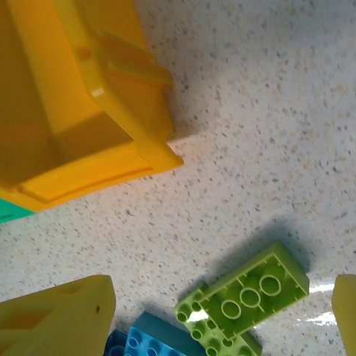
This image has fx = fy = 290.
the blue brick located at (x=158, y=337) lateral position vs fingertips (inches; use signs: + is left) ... +1.8
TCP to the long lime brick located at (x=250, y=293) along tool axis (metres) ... 0.064
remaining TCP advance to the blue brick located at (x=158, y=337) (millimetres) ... 71
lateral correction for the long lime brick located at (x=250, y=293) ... right
